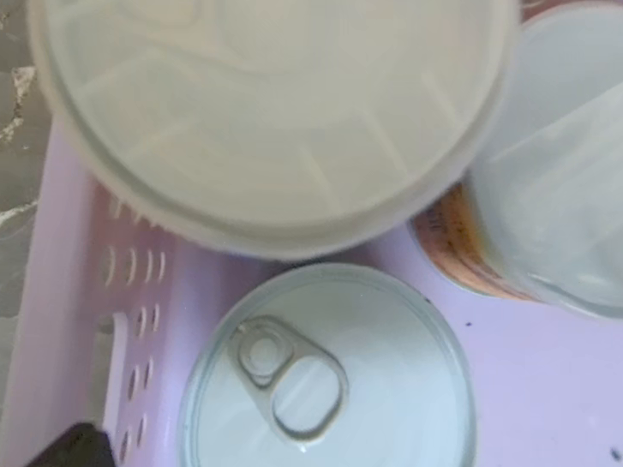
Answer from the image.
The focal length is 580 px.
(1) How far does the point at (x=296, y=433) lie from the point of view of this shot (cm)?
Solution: About 15 centimetres.
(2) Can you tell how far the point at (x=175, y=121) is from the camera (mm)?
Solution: 73 millimetres or so.
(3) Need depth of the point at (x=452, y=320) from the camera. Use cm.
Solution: About 22 centimetres.
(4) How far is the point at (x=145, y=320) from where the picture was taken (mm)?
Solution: The point at (x=145, y=320) sits about 181 millimetres away.
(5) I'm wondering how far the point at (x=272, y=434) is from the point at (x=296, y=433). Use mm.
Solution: They're about 6 millimetres apart.
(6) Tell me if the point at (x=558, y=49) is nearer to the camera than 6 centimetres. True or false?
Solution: false
